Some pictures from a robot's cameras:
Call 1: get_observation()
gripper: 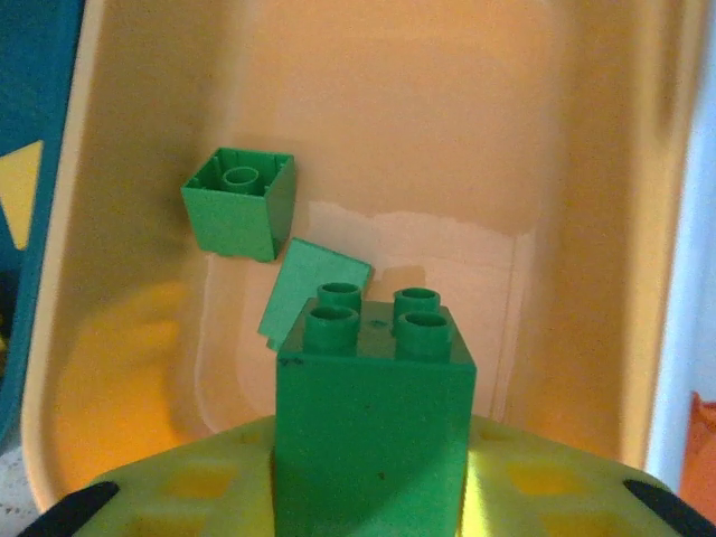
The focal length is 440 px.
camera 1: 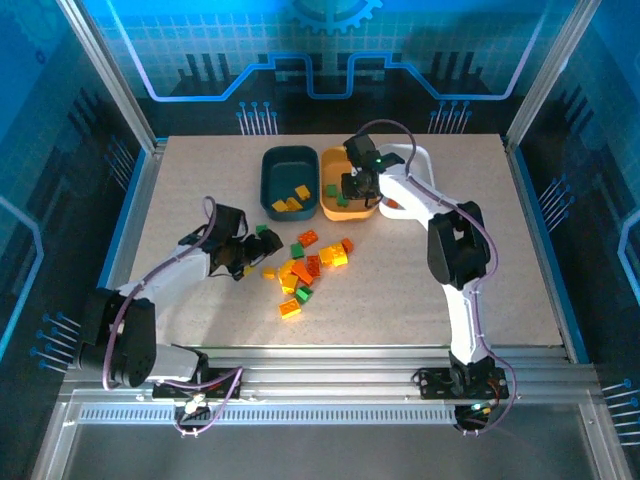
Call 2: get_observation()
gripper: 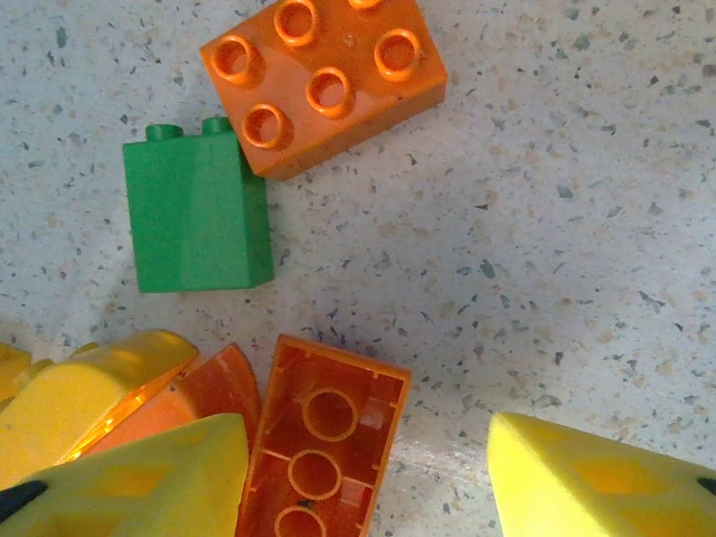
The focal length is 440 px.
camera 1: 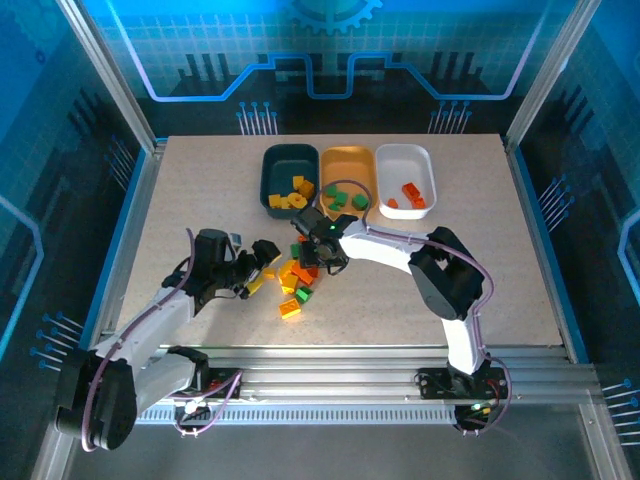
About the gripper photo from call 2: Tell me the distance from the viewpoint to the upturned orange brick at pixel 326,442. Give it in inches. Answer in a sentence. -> Its depth is about 4.1 in.
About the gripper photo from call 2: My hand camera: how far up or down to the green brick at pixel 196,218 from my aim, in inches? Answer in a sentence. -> That's 1.4 in up, gripper frame.
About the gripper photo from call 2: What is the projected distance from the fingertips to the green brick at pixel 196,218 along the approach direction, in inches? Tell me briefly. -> Approx. 1.3 in.
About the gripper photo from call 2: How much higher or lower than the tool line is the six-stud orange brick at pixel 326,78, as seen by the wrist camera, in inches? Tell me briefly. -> Just 2.7 in up.
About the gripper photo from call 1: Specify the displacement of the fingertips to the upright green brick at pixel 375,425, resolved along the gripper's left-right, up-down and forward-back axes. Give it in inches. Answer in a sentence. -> 0.1 in right, 0.7 in up and 0.6 in back to get there.
